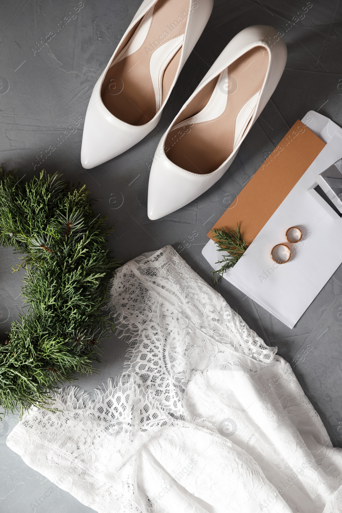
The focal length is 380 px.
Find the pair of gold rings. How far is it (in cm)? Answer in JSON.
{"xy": [283, 248], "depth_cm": 39.8}
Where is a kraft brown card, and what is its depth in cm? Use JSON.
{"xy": [271, 183], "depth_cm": 39.9}
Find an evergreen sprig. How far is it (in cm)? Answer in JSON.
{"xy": [230, 248], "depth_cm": 39.5}
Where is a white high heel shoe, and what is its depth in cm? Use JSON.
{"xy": [215, 119], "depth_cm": 39.0}
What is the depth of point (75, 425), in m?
0.358
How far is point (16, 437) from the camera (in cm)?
35.0
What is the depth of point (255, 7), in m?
0.397
